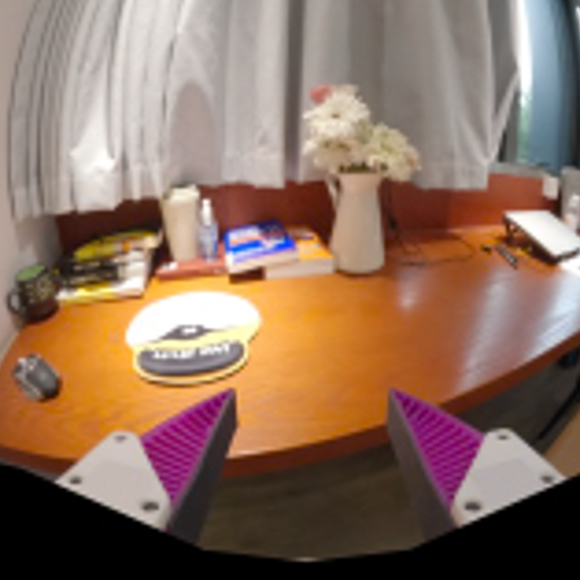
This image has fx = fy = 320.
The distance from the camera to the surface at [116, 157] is 49.1 centimeters.
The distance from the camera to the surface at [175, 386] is 40.9 centimeters.
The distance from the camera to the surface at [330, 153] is 57.7 centimeters.
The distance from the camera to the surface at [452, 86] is 62.5 centimeters.
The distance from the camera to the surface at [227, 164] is 72.1 centimeters.
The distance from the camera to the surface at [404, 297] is 60.3 centimeters.
